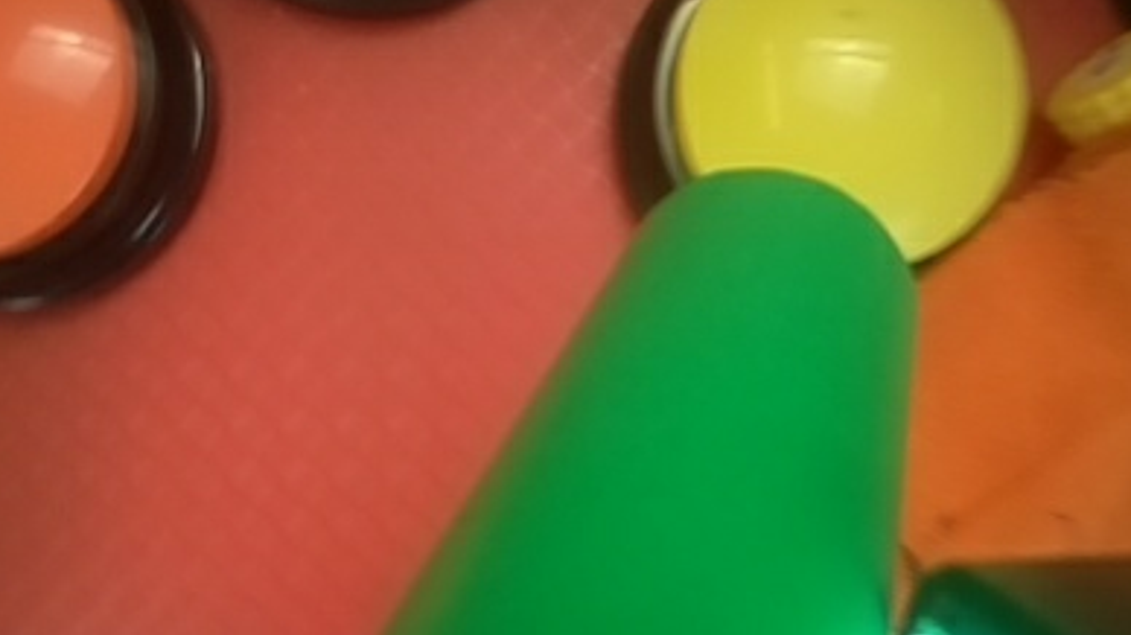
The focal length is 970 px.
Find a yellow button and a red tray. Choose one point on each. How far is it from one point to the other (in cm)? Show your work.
Yellow button: pixel (849, 53), depth ≈ 17.7 cm
Red tray: pixel (222, 452), depth ≈ 20.7 cm
Difference across the image ≈ 14.9 cm
Depth difference = 20.7 − 17.7 = 3.0 cm
Total distance = √(difference across the image² + depth difference²) = √(14.9² + 3.0²) = 15.2 cm
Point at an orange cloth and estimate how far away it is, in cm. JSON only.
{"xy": [1082, 330], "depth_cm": 20.2}
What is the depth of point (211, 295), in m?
0.21
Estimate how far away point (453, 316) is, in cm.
21.2
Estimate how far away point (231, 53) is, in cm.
20.3
